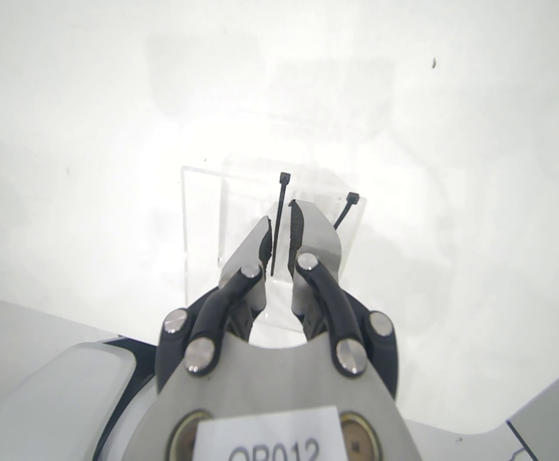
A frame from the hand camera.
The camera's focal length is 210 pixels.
(1) The surface at (221, 185) or the surface at (403, 61): which one is nearer the camera?
Solution: The surface at (403, 61).
(2) Work out how far the surface at (82, 113) is from the camera's viewpoint. I need it in inches.
Solution: ~5 inches.
(3) What's the straight distance from the surface at (445, 60) over to the surface at (221, 185) in inches?
Solution: ~6 inches.
(4) Quick one: depth of the surface at (512, 100) in inches?
Solution: ~4 inches.
